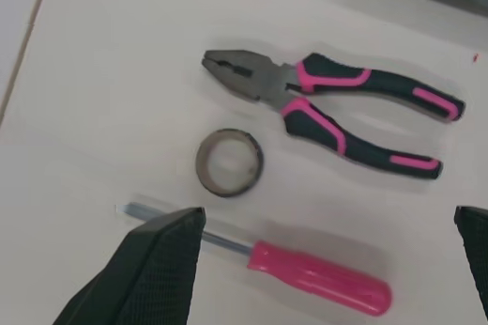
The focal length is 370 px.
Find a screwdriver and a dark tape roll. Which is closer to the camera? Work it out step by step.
Screwdriver: pixel (358, 290), depth: about 20.1 cm
Dark tape roll: pixel (222, 135), depth: about 22.2 cm
Depths: 20.1 < 22.2
Closer to the camera: screwdriver
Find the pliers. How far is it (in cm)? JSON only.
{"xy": [247, 72], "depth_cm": 20.9}
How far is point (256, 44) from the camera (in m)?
0.219
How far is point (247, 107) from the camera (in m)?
0.221
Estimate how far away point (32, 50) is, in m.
0.234
